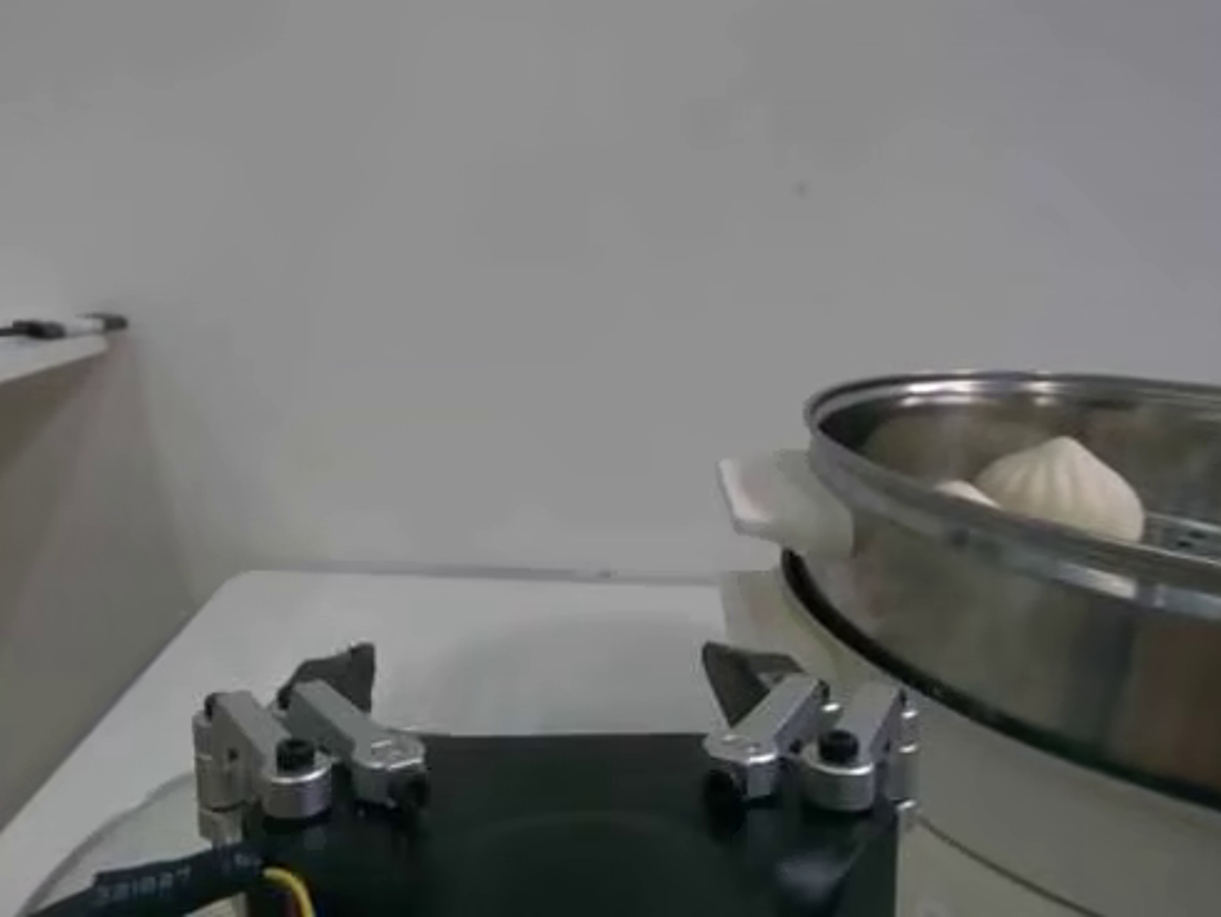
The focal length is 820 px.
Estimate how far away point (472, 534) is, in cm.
72.1
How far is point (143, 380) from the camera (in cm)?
70.6
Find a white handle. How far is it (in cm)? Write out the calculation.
Pixel: (786, 512)
Endpoints: (728, 504), (843, 504)
Span in pixels = 843 - 728 = 115 px
Physical span: about 4.4 cm
Distance from the camera = focal length * physical span / span in pixels = 820 * 4.4 / 115 = 31.4 cm
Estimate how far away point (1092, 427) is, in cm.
44.6
